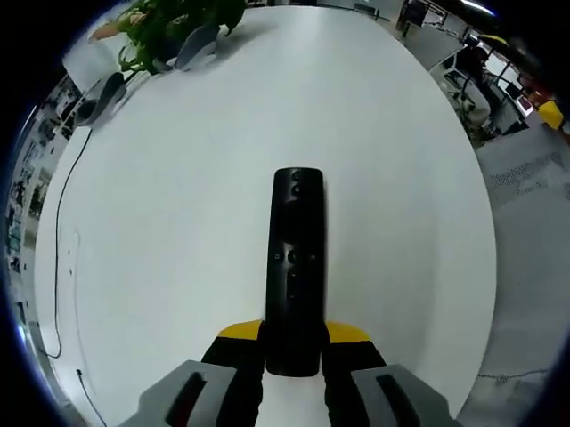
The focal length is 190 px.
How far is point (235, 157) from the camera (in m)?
0.154
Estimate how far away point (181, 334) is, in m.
0.115
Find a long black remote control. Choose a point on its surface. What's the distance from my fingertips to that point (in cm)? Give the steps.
Where the fingertips would meet: pixel (290, 300), depth ~ 12.4 cm
Long black remote control: pixel (294, 326), depth ~ 9.8 cm
Forward = object depth - fingertip depth = 9.8 - 12.4 = -2.6 cm
Right of the fingertips ~ 0.3 cm
Down from the fingertips ~ 0.6 cm
Straight-line distance = sqrt(forward**2 + right**2 + down**2) = sqrt((-2.6)**2 + 0.3**2 + 0.6**2) = 2.7 cm
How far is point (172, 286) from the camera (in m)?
0.125
